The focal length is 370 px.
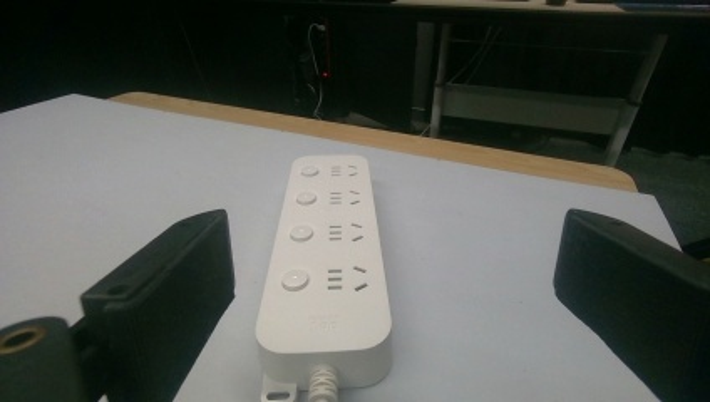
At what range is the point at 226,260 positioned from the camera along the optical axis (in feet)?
0.299

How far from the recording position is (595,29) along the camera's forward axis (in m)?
0.958

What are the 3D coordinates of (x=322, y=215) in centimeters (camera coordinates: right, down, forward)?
(-2.3, 1.0, 25.9)

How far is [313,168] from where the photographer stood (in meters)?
0.319

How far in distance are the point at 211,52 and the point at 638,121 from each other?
2210 millimetres

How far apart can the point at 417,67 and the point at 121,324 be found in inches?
83.57

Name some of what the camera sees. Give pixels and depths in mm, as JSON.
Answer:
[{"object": "strip", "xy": [327, 268], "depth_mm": 213}]

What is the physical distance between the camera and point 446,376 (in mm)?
189

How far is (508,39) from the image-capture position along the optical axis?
180.2 cm

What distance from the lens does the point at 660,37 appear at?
132.9 cm

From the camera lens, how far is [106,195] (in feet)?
1.120

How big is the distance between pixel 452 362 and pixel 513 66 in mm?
1980

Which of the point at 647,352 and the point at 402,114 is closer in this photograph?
the point at 647,352

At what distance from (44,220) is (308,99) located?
188.2 centimetres

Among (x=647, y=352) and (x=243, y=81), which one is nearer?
(x=647, y=352)

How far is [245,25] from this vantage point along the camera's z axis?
1493mm

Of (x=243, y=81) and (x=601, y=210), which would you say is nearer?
(x=601, y=210)

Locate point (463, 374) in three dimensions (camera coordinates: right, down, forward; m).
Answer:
(0.057, 0.091, 0.190)
